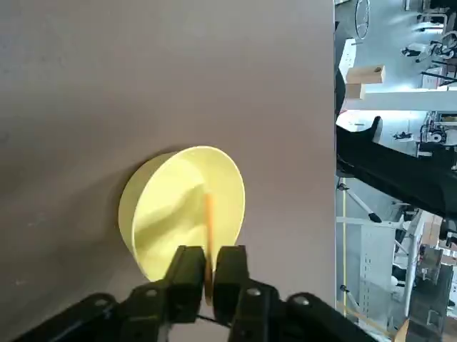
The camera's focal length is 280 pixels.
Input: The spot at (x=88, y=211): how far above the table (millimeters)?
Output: Its height is 0 mm.
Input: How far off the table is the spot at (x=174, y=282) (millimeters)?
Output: Its height is 127 mm.
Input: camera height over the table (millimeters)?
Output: The camera is at 208 mm.
